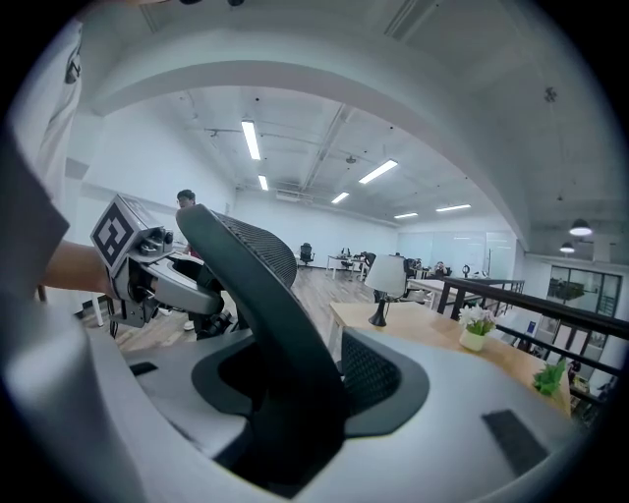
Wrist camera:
<question>Determine the distance from the spot at pixel x=314, y=160 to the spot at pixel x=284, y=180. Answer in feet. Answer in a sentence.</question>
<answer>It's about 6.2 ft.</answer>
<question>The spot at pixel x=407, y=246 vs the spot at pixel x=436, y=285: is the first one nearer the camera? True or false?</question>
<answer>False.</answer>
<question>What's the distance between the spot at pixel x=407, y=246 and the spot at pixel x=436, y=285 in feet? Answer in a sentence.</question>
<answer>I'd say 13.5 ft.</answer>
